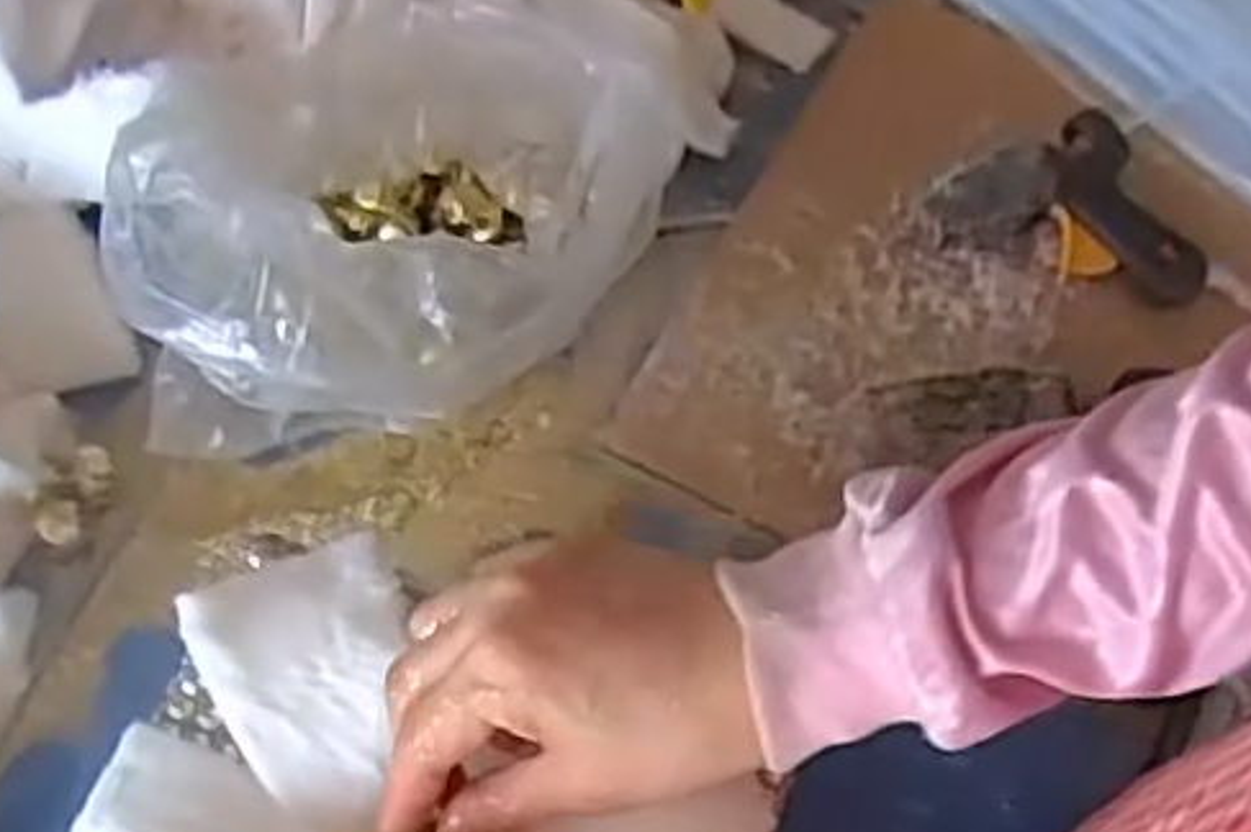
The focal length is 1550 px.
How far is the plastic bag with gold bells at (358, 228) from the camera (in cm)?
75.4
